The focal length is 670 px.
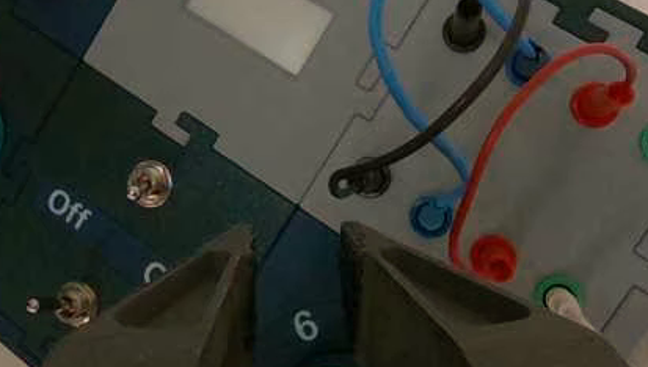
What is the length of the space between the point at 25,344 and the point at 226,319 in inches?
7.35

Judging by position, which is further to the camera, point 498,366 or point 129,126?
point 129,126

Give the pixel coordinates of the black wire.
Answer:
[495, 71]

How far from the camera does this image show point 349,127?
0.23 m

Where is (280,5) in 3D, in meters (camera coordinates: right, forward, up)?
(-0.016, 0.229, 0.062)

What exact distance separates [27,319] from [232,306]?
0.592 feet

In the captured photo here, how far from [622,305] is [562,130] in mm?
55

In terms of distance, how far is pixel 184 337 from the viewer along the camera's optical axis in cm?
8.5

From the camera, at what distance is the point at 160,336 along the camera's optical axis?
0.278ft

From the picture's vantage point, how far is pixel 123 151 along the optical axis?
0.24 m

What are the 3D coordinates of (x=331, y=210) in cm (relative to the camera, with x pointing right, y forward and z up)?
(0.2, 22.7, -0.9)

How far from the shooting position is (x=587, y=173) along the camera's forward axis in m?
0.21

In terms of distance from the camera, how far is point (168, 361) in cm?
7.9

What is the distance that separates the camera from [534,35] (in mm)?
215

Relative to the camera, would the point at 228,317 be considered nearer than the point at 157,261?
Yes

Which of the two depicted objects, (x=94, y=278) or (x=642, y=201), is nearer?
(x=642, y=201)

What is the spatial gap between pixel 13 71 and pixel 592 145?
207mm

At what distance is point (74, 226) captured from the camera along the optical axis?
24.3cm
